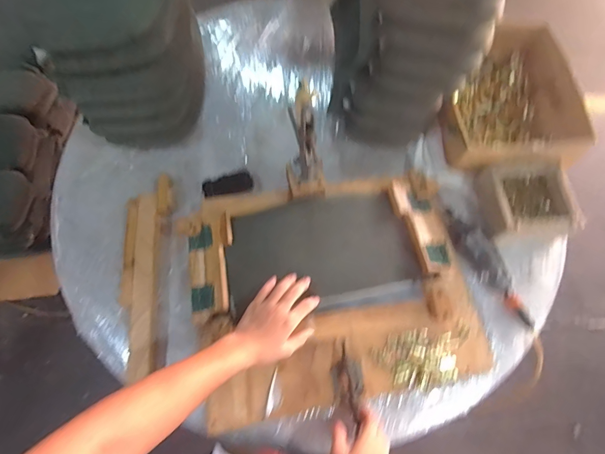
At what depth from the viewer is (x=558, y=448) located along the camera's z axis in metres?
1.311

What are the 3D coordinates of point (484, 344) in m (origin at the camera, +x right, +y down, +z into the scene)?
(0.361, 0.234, 0.712)

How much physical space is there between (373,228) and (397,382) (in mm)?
298

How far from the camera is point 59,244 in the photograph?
2.621 ft

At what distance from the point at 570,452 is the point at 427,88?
1.499 metres

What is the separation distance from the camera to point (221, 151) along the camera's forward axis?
2.842ft

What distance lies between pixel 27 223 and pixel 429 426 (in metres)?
1.420

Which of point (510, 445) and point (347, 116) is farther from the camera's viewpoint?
point (510, 445)

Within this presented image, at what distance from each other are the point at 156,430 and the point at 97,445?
7.1 centimetres

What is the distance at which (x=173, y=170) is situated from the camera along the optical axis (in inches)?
33.43

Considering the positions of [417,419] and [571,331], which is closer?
[417,419]

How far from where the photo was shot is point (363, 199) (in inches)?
29.72

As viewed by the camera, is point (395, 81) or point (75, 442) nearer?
point (75, 442)

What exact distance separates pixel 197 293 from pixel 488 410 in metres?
1.303

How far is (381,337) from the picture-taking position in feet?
2.264

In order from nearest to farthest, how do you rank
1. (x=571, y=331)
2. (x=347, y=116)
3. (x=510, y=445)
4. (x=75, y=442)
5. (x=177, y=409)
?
(x=75, y=442), (x=177, y=409), (x=347, y=116), (x=510, y=445), (x=571, y=331)

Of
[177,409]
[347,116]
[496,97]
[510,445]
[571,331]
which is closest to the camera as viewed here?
[177,409]

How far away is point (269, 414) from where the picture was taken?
2.108ft

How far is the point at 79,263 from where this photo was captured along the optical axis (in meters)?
0.779

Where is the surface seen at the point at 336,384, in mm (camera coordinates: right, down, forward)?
(62, 290, 666)

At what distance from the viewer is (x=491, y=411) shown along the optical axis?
139.2cm

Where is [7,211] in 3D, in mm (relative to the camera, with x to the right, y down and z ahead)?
(-1013, -51, 1266)

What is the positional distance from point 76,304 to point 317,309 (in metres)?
0.487
